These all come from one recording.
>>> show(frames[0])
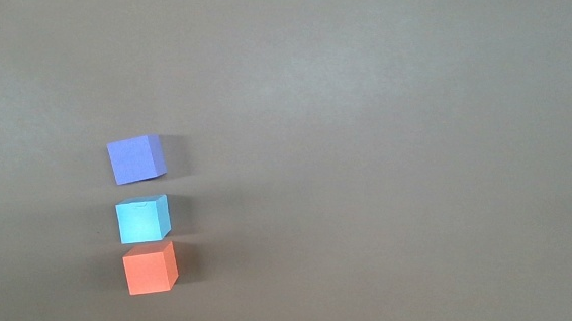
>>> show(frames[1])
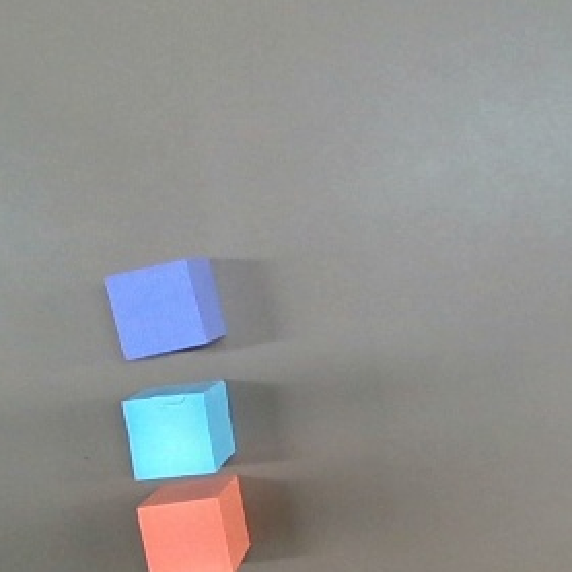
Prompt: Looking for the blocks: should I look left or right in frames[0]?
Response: left

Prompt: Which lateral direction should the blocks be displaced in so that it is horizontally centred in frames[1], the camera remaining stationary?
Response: right

